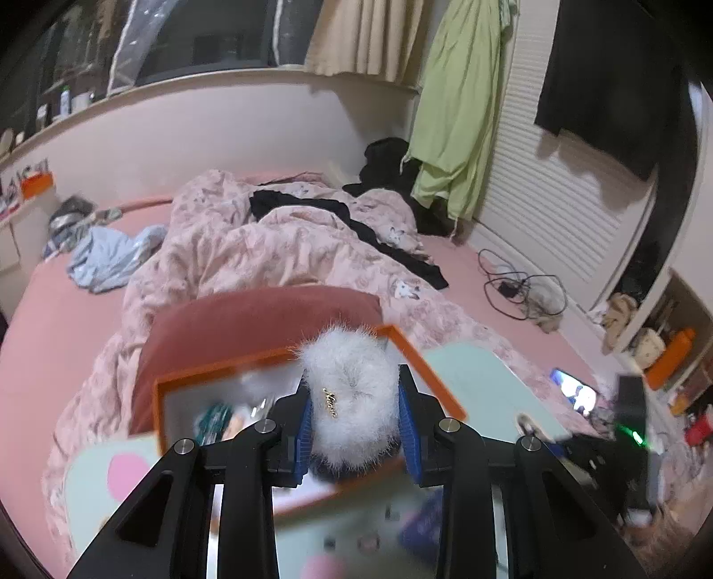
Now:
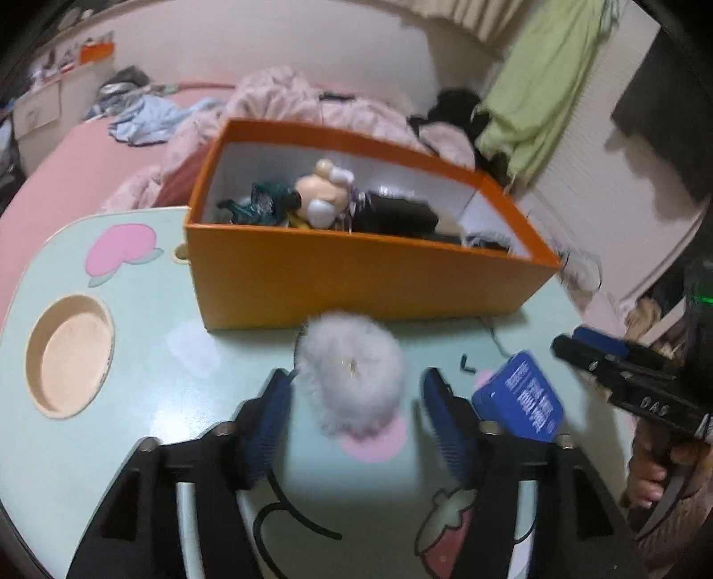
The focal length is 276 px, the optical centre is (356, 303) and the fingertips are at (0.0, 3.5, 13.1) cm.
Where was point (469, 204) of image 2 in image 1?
[386, 349]
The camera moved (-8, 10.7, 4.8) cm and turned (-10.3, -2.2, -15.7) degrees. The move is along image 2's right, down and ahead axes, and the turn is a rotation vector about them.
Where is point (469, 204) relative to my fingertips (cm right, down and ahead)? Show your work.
Match in image 1: (386, 349)
Lens distortion: too large to triangulate
Depth by eye ≈ 24.6 cm
Right of the camera ≈ 11.4 cm
Down from the camera ≈ -9.9 cm
From the fingertips = (right, down, depth) - fingertips = (11.4, -9.9, 24.6) - (0.0, 3.5, 13.1) = (11.4, -13.4, 11.5) cm
Would the fingertips close on that exact spot? no
